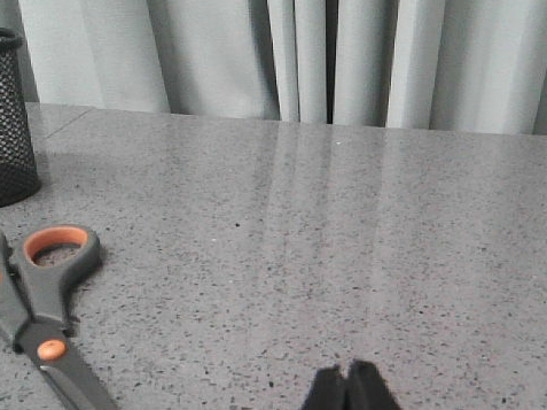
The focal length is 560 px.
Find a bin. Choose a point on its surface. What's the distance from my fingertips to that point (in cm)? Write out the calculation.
Where the fingertips would meet: at (352, 407), depth: about 11.7 cm
Bin: at (0, 116), depth: about 34.1 cm
Forward = object depth - fingertip depth = 34.1 - 11.7 = 22.4 cm
Right of the fingertips: about -21.1 cm
Down from the fingertips: about -11.5 cm
Distance = sqrt(forward^2 + right^2 + down^2) = sqrt(22.4^2 + (-21.1)^2 + (-11.5)^2) = 32.9 cm
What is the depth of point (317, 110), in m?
0.601
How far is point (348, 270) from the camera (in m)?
0.311
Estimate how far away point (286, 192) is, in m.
0.411
